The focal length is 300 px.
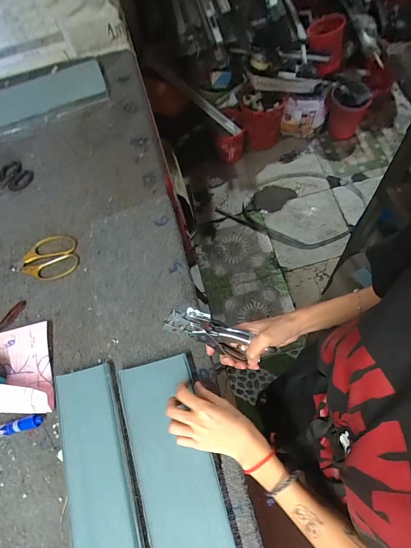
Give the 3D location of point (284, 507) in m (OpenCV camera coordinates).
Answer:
(0.095, 0.281, 0.310)

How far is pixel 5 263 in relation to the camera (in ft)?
1.940

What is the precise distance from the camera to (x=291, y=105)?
5.564 feet

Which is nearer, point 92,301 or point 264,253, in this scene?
point 92,301

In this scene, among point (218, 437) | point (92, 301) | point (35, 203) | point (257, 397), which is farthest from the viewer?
point (257, 397)

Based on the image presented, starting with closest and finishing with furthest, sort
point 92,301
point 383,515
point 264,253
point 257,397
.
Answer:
1. point 383,515
2. point 92,301
3. point 257,397
4. point 264,253

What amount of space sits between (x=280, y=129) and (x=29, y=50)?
1.258 meters

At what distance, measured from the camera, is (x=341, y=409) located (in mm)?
307

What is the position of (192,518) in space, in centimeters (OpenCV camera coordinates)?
(-1.9, 33.1, 35.1)

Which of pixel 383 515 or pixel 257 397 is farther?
pixel 257 397

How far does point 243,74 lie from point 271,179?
1.734 ft

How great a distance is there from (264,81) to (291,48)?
0.166 meters

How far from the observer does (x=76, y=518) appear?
0.362 meters

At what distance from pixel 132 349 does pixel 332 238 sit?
133.0 cm

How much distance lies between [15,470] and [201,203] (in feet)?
4.880

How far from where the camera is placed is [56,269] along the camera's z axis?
1.913 ft

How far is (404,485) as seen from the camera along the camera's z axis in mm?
179

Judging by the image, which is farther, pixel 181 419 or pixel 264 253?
pixel 264 253

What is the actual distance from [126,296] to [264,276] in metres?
1.083

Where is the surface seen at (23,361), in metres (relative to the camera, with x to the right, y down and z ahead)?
(-0.301, 0.152, 0.502)

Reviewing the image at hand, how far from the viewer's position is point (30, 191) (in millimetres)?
675

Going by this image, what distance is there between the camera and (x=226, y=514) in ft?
1.150

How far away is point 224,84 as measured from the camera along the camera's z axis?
179.2 centimetres
